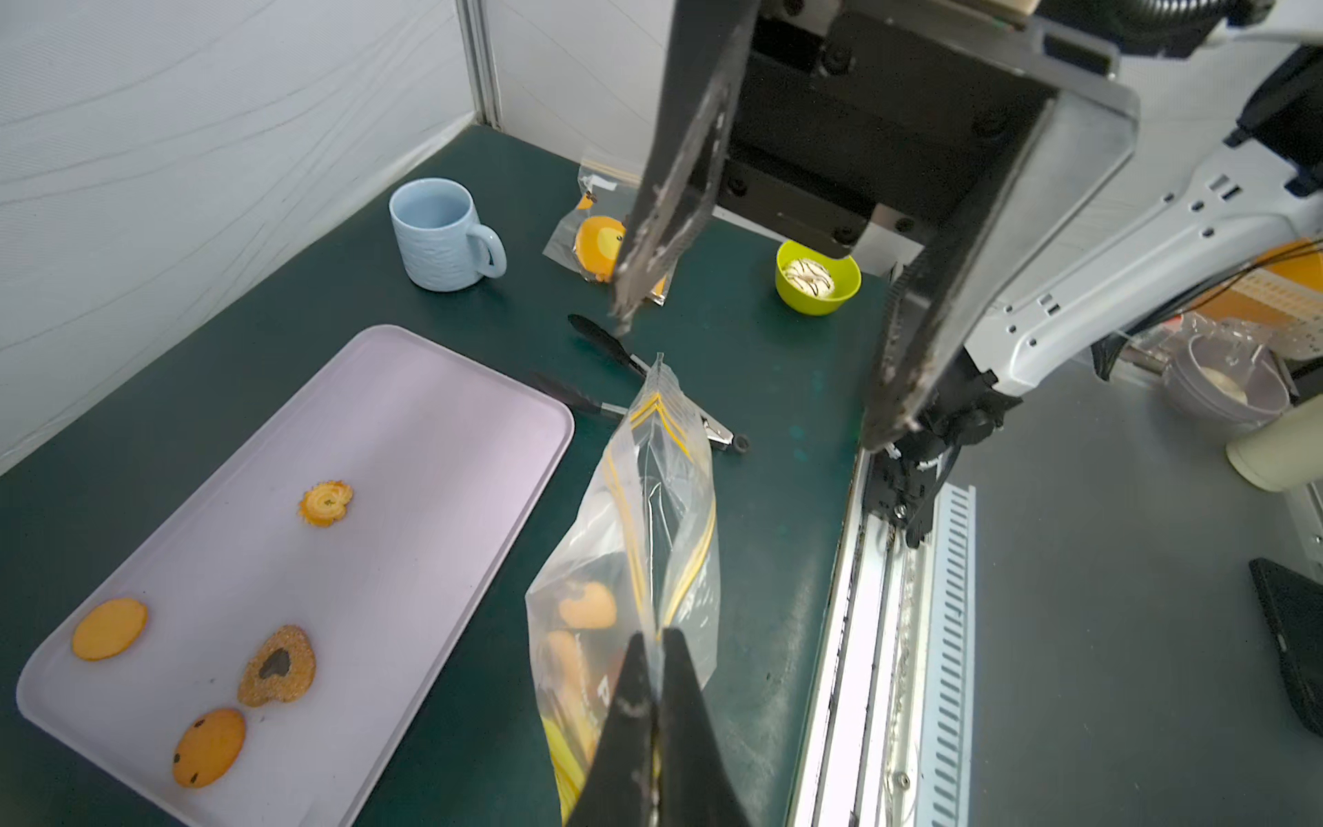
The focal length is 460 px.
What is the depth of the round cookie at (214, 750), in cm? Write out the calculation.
Physical size ≈ 4.0 cm
Edges: (185, 733), (232, 762)
Size in pixels = √((232 - 185)² + (762 - 733)²) = 55 px
Depth = focal length · physical size / size in pixels = 460 · 4.0 / 55 = 33.5 cm
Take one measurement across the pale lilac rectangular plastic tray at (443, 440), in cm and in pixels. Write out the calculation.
Physical size ≈ 27.0 cm
Edges: (183, 504), (447, 656)
Size in pixels = √((447 - 183)² + (656 - 504)²) = 305 px
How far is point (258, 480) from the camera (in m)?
0.43
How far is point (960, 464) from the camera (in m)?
0.53
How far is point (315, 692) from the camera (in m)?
0.35
